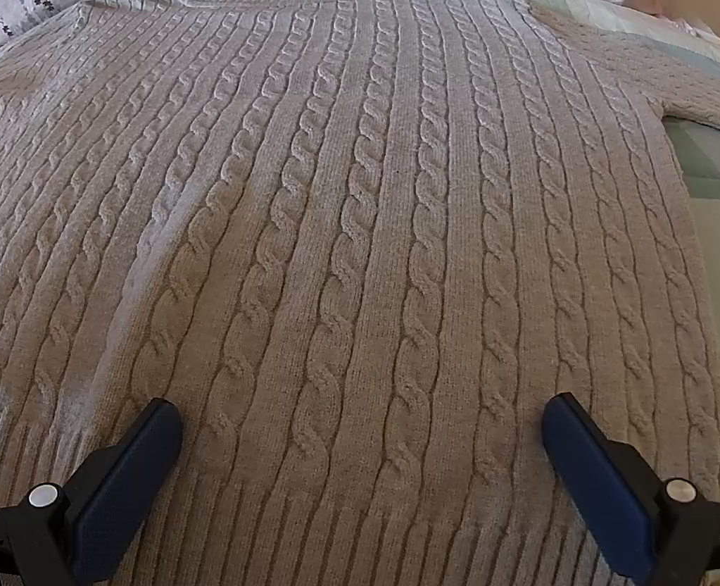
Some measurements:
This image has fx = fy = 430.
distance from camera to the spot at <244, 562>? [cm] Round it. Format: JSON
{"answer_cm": 9}
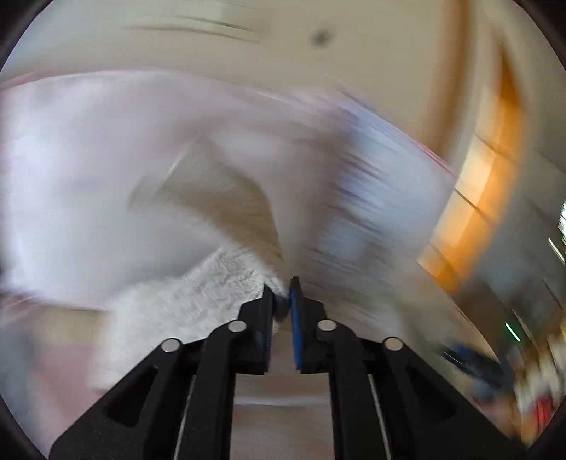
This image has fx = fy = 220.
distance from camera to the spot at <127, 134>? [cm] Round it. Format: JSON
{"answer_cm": 14}
